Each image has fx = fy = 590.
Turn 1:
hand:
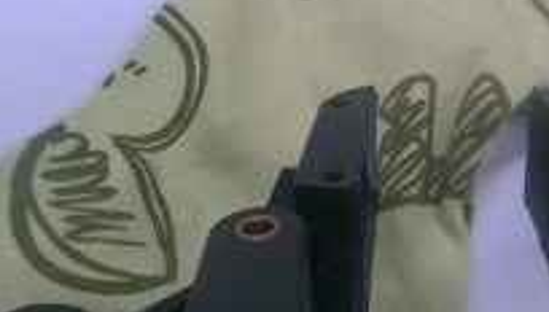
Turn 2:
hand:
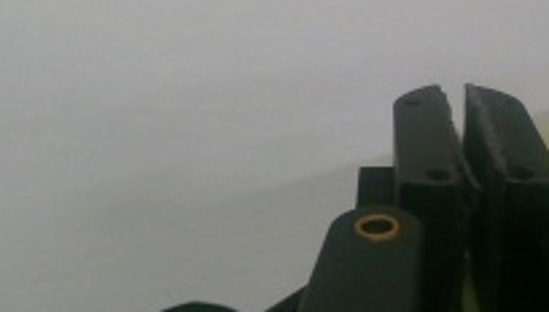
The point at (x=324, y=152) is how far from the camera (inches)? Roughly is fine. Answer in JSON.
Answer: {"value_in": 8}
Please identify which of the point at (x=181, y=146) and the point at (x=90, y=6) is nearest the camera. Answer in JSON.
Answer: {"value": "point at (x=181, y=146)"}
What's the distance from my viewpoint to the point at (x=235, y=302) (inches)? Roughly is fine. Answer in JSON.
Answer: {"value_in": 6}
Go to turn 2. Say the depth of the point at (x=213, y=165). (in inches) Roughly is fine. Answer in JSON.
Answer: {"value_in": 7}
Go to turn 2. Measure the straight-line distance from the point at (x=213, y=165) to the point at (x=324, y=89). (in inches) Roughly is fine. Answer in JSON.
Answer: {"value_in": 2}
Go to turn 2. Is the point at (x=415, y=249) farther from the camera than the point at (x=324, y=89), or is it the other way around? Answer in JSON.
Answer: {"value": "point at (x=324, y=89)"}
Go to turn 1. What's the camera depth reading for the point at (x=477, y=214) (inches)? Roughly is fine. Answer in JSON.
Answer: {"value_in": 5}
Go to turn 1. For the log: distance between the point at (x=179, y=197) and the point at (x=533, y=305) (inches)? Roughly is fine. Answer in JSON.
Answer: {"value_in": 3}
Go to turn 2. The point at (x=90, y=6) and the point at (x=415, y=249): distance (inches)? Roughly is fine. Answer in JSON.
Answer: {"value_in": 7}
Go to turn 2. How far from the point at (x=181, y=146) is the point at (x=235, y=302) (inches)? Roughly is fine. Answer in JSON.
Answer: {"value_in": 2}
